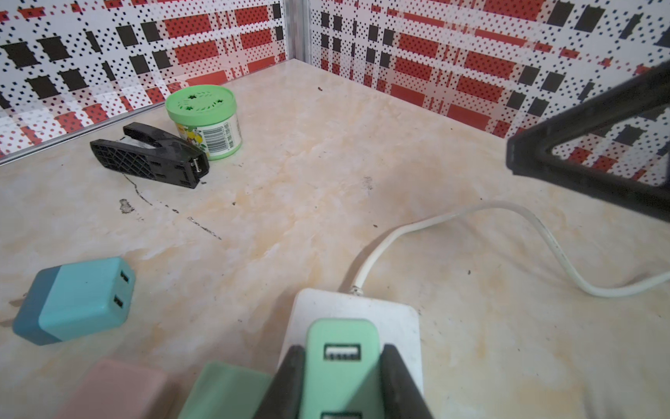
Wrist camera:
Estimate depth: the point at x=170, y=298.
It's 19.1 centimetres away.
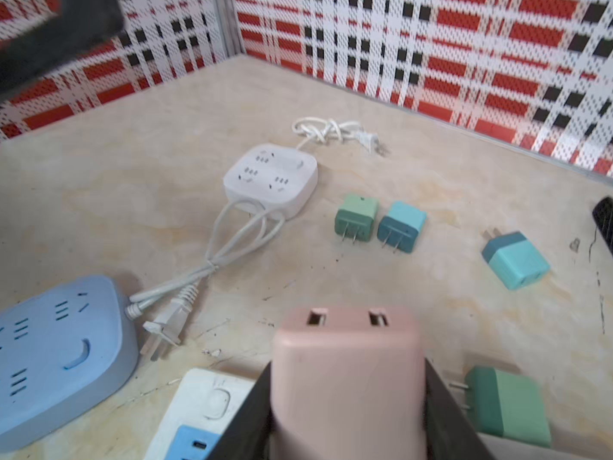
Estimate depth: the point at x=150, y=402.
It's 24.0 centimetres away.
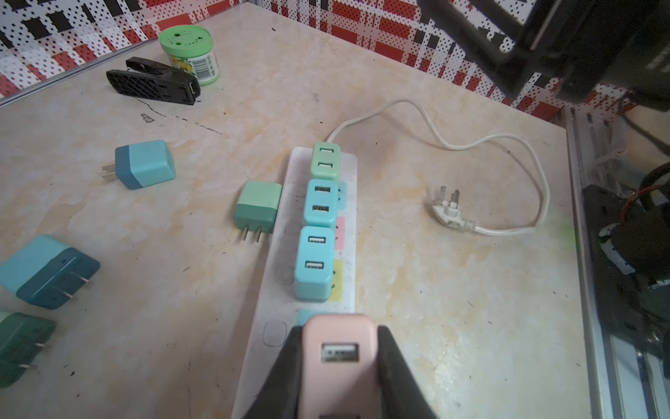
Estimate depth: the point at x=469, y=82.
It's 50.4 centimetres away.
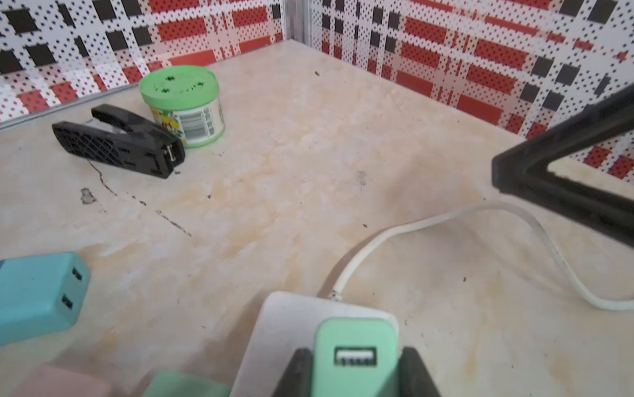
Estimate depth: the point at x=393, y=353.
It's 8.3 centimetres away.
